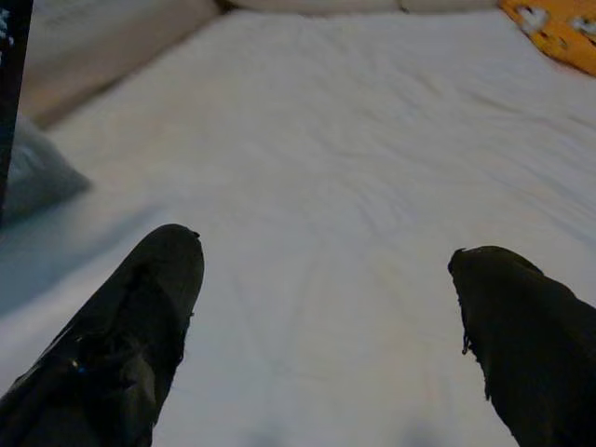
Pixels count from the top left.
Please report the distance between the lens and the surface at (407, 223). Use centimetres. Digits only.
37.0

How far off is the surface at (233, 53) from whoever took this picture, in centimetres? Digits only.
77.2

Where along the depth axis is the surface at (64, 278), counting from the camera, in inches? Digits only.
13.1

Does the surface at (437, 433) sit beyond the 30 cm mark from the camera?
Nope

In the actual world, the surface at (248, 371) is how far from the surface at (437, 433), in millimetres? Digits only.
128

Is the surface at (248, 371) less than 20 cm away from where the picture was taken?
Nope

